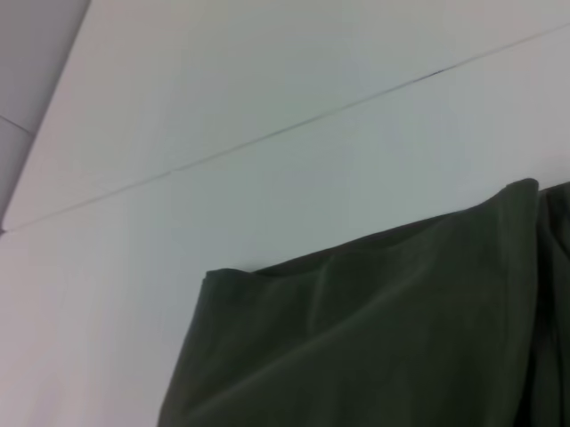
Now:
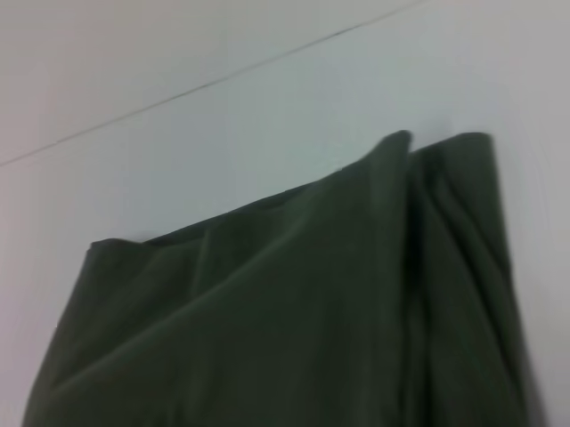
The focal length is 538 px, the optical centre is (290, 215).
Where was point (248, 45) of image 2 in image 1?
[356, 77]
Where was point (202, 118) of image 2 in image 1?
[311, 149]
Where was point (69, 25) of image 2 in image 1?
[177, 57]
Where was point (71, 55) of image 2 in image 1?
[180, 86]
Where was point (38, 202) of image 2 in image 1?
[155, 225]
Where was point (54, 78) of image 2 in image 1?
[165, 108]
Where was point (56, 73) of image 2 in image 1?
[167, 103]
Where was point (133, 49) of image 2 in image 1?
[240, 80]
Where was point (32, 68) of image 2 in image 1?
[143, 98]
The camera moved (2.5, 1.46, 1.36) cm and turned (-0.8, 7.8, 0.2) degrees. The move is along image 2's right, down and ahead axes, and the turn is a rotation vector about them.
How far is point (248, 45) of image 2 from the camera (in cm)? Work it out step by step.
Same point in image 1: (356, 77)
Lens distortion: small
Without the rotation = (356, 77) rotated by (0.8, -7.8, -0.2) degrees = (282, 70)
Parallax in x = 282 − 248 = 34 px
Pixels from centre = 282 − 290 = -8 px
Depth = (focal length × move right − pixels from centre × move ahead) / parallax = (538 × 2.5 − (-8) × 1.36) / 34 = (1345 − (-10.88)) / 34 = 1355.88 / 34 = 39.9 cm
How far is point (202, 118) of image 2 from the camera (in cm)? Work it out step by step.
Same point in image 1: (311, 149)
Lens distortion: small
Without the rotation = (311, 149) rotated by (0.8, -7.8, -0.2) degrees = (237, 141)
Parallax in x = 237 − 202 = 35 px
Pixels from centre = 237 − 290 = -53 px
Depth = (focal length × move right − pixels from centre × move ahead) / parallax = (538 × 2.5 − (-53) × 1.36) / 35 = (1345 − (-72.08)) / 35 = 1417.08 / 35 = 40.5 cm
